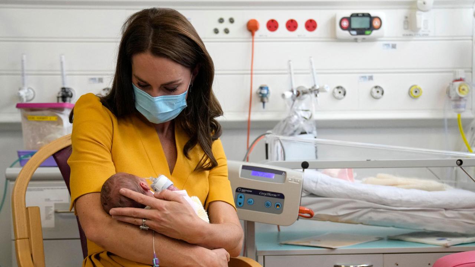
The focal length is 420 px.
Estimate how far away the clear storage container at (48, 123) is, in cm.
219.1
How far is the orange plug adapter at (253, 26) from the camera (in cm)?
250.2
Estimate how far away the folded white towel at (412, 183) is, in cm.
183.2
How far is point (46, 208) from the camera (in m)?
1.98
